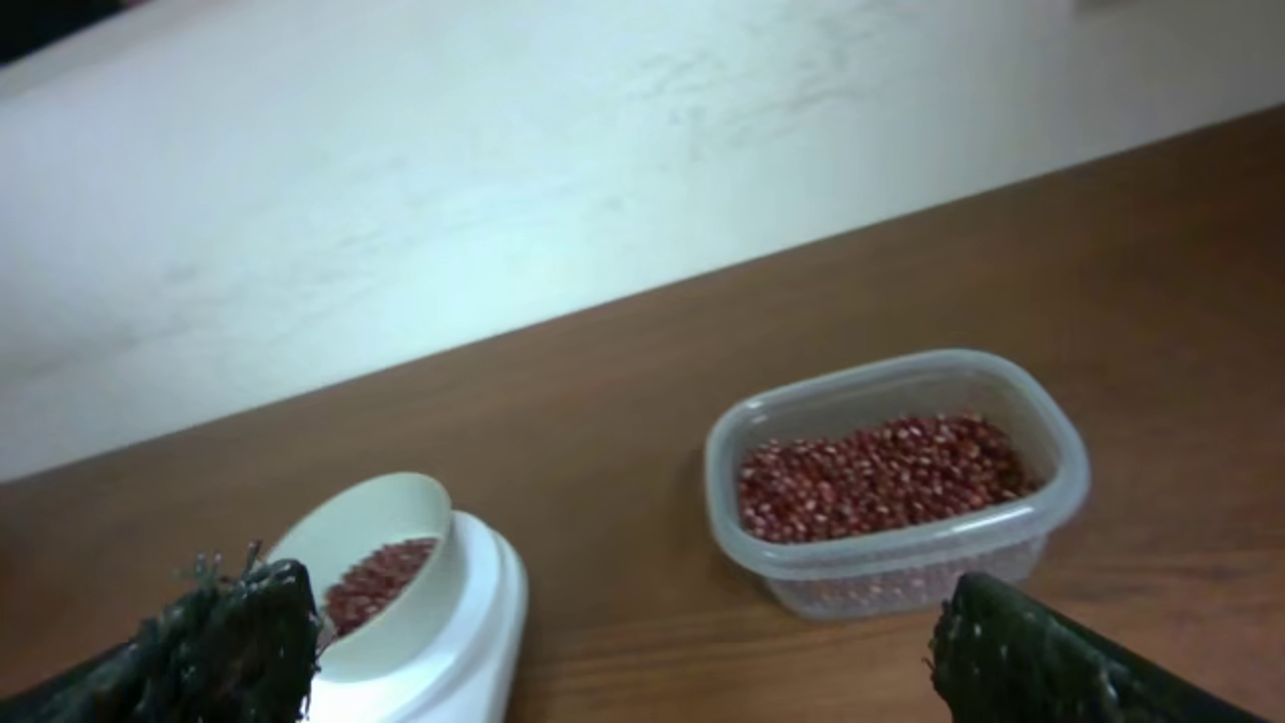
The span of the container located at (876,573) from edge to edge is 0.159 metres.
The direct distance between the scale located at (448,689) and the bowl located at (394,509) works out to 0.117 metres.
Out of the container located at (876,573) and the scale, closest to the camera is the container.
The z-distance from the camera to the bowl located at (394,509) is 0.401 metres.
